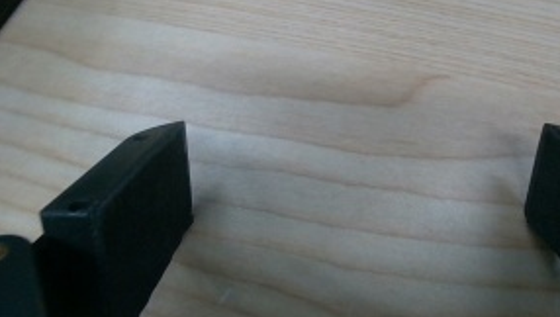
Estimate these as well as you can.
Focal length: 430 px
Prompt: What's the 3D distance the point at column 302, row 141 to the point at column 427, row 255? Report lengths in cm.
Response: 4.1 cm

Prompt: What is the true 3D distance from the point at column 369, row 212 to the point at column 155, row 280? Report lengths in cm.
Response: 4.9 cm

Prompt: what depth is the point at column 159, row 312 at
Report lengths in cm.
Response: 9.6 cm

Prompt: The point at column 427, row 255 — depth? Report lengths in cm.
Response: 9.5 cm

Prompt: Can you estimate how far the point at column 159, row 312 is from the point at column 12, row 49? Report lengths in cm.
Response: 9.0 cm

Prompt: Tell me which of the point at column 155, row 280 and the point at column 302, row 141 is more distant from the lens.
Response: The point at column 302, row 141

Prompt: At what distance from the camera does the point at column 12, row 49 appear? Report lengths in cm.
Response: 12.9 cm

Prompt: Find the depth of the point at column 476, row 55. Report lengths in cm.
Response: 11.6 cm

